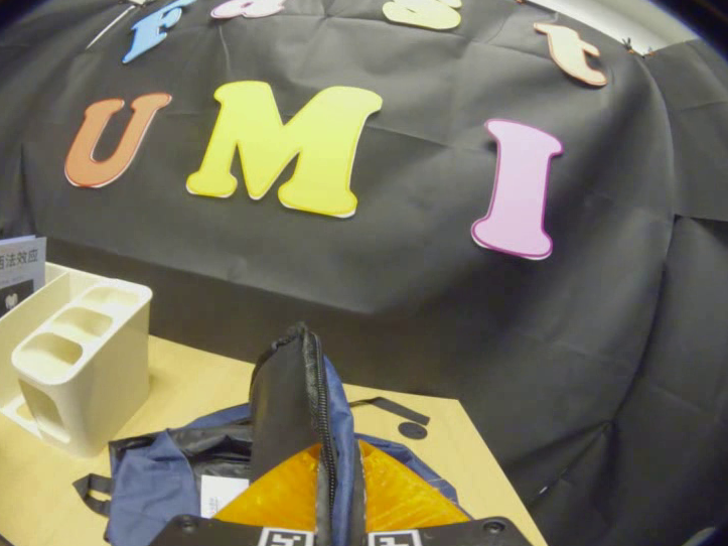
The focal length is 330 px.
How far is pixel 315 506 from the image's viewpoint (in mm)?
73

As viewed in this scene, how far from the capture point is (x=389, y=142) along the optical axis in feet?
1.917

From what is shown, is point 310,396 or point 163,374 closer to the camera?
point 310,396

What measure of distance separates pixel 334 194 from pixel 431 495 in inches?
22.63

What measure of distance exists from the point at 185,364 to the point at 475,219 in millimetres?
630

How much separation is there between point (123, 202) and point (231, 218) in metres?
0.312

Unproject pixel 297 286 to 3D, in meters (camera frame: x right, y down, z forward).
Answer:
(-0.122, 0.026, 0.605)

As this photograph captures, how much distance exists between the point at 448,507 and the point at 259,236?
604 mm

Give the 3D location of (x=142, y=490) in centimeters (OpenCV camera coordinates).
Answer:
(-22.7, 24.2, 20.8)

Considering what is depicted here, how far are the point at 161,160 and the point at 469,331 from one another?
783 mm

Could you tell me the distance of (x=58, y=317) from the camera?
0.931 feet

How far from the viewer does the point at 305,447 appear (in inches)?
4.70

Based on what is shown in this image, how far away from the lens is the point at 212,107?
0.603 meters

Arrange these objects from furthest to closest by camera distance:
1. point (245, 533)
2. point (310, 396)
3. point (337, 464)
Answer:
point (310, 396), point (337, 464), point (245, 533)

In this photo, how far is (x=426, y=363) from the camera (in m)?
0.628

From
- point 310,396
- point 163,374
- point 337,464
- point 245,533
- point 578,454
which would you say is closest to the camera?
point 245,533

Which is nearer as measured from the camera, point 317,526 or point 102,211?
point 317,526

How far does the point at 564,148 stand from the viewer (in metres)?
0.534

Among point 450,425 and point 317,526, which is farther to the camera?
point 450,425

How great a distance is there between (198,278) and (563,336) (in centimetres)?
75.2

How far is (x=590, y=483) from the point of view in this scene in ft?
1.622

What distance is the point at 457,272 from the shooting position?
1.910 ft

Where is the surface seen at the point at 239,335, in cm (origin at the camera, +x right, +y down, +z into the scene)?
(-25.4, 13.9, 63.0)
